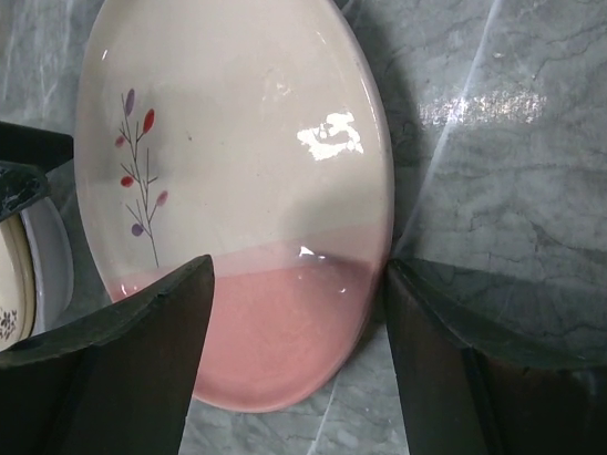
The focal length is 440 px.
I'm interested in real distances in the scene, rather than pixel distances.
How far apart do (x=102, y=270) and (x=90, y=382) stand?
209 mm

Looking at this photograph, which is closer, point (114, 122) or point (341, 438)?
point (341, 438)

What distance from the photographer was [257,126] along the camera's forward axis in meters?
0.170

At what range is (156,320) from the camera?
97 mm

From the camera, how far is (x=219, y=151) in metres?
0.185

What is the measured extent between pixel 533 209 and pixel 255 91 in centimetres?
10.6

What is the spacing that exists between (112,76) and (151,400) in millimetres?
187

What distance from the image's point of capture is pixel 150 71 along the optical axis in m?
0.207

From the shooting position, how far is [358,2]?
0.468 ft

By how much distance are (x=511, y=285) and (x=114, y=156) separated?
0.207 m

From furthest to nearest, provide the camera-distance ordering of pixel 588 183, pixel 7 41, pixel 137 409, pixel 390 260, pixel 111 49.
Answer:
pixel 7 41 → pixel 111 49 → pixel 390 260 → pixel 588 183 → pixel 137 409

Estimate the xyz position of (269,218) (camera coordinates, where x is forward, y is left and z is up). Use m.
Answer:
(0.174, 0.013, 0.004)

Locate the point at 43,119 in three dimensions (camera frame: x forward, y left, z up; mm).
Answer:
(319, 191, 80)

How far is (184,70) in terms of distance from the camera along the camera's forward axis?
0.191 m

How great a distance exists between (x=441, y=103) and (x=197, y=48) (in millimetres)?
108

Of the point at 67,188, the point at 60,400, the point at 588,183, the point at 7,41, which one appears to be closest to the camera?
the point at 60,400

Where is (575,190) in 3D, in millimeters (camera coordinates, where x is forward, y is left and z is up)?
(112, -71, 10)

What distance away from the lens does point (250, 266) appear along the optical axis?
0.186 meters

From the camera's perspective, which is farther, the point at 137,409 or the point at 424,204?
the point at 424,204

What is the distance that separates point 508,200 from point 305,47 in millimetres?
84

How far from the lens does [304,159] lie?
6.20 inches

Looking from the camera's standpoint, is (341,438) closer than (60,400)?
No

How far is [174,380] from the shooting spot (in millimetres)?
109
